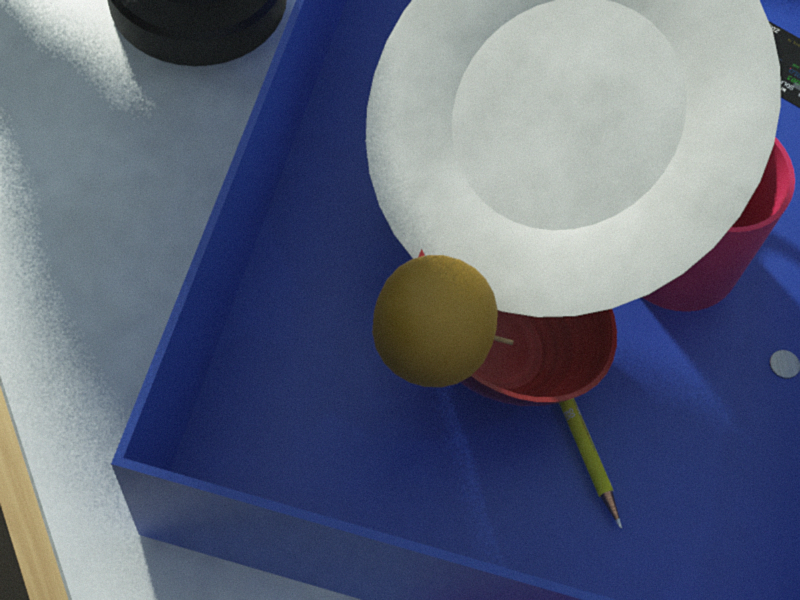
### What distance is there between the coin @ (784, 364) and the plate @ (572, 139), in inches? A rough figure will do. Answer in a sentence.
I'd say 8 in.

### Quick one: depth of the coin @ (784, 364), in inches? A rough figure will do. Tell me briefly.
Roughly 31 in from the viewpoint.

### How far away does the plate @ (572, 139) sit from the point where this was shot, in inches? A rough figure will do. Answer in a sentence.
The plate @ (572, 139) sits about 28 in away.

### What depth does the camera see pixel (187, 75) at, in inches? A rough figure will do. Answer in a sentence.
It's 34 in away.

